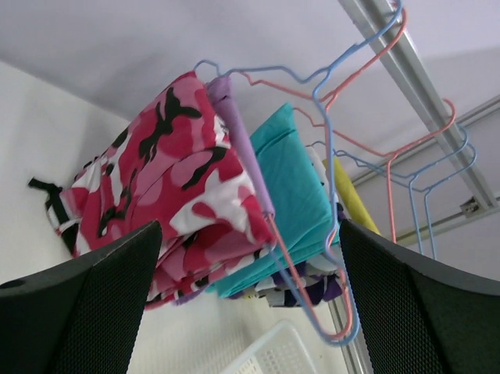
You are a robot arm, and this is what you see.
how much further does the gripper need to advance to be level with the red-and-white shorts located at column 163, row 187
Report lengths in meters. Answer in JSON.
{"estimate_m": 0.144}

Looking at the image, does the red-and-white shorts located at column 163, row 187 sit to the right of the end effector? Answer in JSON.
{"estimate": false}

